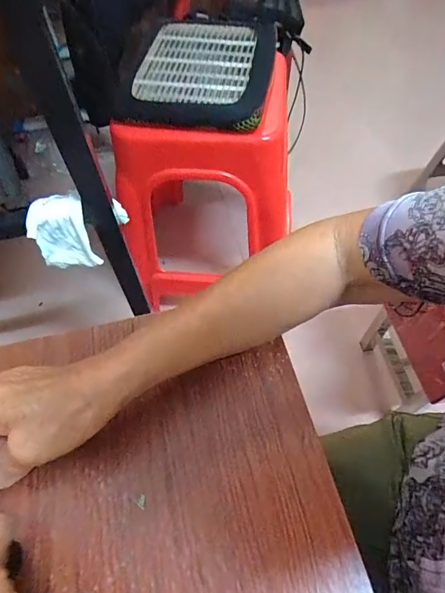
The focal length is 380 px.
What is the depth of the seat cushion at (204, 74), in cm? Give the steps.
Endpoints: (121, 80), (271, 80)
Real span: about 25.6 cm
Span in the image = 271 - 121 = 150 px
Depth = focal length * real span / span in the image = 380 * 25.6 / 150 = 64.9 cm
